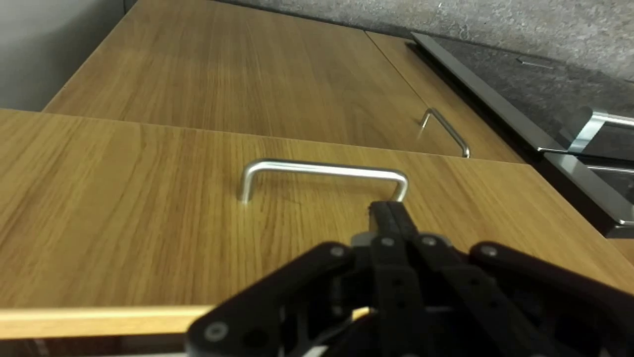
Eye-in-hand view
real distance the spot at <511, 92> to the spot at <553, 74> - 25.4 centimetres.
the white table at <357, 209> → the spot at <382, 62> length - No white table in this image.
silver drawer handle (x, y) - <324, 169>
